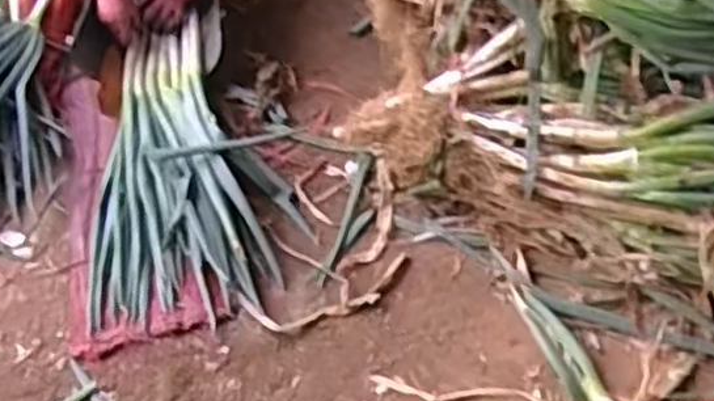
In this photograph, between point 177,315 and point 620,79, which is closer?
point 620,79

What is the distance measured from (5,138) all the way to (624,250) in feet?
4.117

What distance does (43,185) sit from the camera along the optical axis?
5.684 ft

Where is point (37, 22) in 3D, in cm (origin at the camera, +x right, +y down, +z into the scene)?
(-75.7, -41.9, 201.4)

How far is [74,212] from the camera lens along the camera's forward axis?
1.693 meters

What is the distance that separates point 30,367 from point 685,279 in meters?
1.108

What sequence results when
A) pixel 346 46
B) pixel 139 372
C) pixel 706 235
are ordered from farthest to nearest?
pixel 346 46, pixel 139 372, pixel 706 235

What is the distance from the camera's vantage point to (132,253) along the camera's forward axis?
160.1cm

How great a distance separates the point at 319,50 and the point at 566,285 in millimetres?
821

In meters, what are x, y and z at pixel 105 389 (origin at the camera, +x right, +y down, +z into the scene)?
(-0.426, 0.321, 1.428)

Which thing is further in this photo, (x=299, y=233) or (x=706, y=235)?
(x=299, y=233)

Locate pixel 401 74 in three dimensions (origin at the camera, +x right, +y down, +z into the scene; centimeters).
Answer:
(8.9, -25.6, 175.5)

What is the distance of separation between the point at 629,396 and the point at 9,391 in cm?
102.5

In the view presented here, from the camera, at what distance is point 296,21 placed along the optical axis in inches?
78.97

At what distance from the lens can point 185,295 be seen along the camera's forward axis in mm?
1532

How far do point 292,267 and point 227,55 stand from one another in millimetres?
608

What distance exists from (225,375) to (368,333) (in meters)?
0.252

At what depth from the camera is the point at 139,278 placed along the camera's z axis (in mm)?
1569

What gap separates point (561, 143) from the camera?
1391 mm

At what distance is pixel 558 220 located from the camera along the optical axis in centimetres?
145.7

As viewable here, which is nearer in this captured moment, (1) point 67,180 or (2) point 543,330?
(2) point 543,330

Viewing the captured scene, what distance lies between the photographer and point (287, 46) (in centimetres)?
199.2

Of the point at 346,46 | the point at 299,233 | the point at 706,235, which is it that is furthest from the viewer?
the point at 346,46
